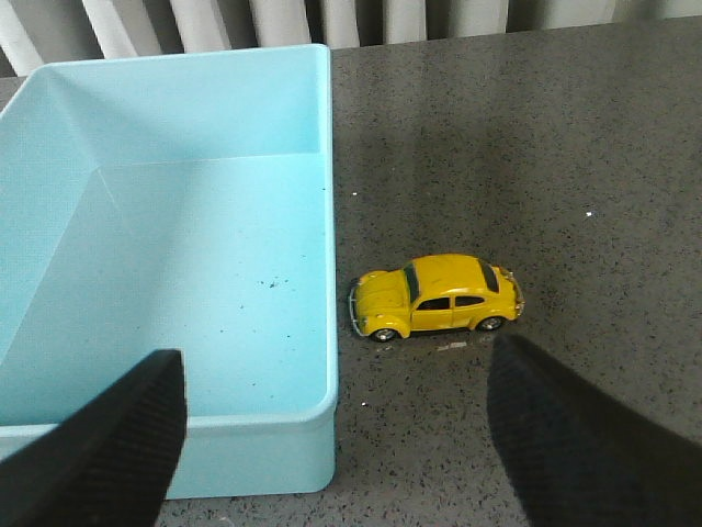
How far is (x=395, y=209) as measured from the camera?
0.443 metres

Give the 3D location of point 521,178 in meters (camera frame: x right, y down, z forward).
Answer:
(0.144, -0.052, 0.458)

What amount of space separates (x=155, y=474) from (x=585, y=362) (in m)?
0.302

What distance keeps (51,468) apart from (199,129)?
440 millimetres

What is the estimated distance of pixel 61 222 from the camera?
43.9 cm

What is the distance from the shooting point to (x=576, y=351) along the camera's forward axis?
34.0 centimetres

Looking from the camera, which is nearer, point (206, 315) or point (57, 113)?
point (206, 315)

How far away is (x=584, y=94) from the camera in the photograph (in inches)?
21.23

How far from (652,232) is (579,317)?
0.343ft

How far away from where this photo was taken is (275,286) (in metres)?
0.390

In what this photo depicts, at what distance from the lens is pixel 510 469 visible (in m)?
0.100

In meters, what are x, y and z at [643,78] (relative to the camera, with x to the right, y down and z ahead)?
(0.297, -0.163, 0.553)

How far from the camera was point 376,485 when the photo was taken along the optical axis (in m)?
0.291

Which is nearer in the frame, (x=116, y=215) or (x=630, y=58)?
(x=116, y=215)

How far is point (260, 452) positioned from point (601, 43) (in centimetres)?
58.2

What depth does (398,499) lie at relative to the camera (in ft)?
0.936

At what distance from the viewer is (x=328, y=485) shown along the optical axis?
0.957ft

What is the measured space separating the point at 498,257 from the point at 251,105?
242mm

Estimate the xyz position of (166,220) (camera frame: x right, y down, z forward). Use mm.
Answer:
(-154, -16, 447)

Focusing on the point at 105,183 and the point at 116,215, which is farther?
the point at 105,183

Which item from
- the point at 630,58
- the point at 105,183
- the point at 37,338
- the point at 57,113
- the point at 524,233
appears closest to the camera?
the point at 37,338

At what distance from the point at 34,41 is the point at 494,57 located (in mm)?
511

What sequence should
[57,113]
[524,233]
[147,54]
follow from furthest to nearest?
[147,54] > [57,113] > [524,233]
